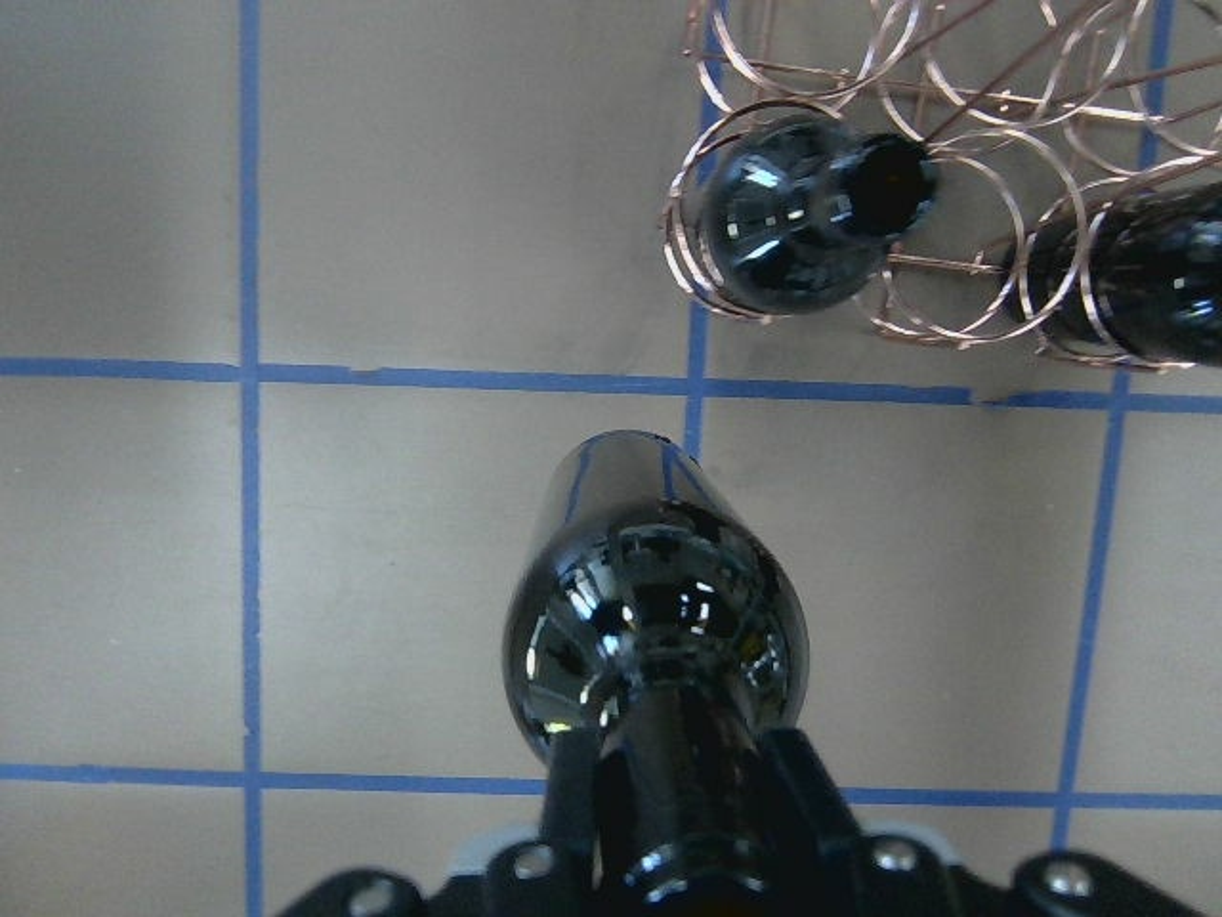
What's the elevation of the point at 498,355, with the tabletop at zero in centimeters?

0.0 centimeters

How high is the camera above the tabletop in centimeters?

48.8 centimeters

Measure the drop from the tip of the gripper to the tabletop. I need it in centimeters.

33.9 centimeters

